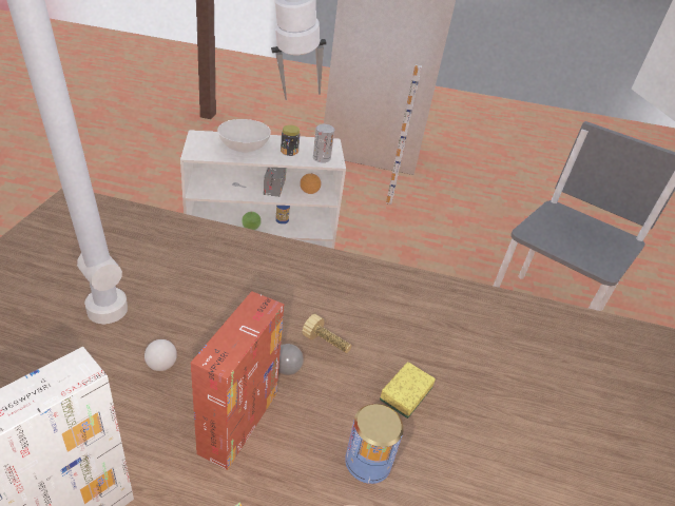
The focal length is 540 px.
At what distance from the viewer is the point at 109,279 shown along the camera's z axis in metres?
0.985

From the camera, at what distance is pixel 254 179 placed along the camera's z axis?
2.100 metres

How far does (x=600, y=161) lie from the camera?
2.389 m

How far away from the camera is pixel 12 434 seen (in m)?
0.546

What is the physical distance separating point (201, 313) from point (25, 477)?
0.525 meters

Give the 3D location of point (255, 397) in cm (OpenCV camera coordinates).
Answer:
(-12.9, 22.9, 85.1)

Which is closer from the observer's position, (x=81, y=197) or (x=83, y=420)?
(x=83, y=420)

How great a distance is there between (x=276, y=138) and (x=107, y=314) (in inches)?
46.87

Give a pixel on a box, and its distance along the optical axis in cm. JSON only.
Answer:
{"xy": [236, 378], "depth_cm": 73.7}

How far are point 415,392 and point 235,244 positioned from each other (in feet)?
1.843

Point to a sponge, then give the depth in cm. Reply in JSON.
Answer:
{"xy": [407, 389], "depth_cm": 97.6}

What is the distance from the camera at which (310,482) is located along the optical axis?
2.764ft

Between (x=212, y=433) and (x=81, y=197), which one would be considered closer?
(x=212, y=433)

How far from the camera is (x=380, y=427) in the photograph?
0.809 metres

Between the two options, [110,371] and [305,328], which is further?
[305,328]

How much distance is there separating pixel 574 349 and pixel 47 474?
0.983 metres

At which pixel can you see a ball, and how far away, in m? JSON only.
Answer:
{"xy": [160, 355], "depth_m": 0.934}

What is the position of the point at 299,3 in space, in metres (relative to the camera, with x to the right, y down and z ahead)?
(-0.068, -0.437, 0.950)

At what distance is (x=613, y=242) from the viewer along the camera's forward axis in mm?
2375

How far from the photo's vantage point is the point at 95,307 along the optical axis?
1.022 metres
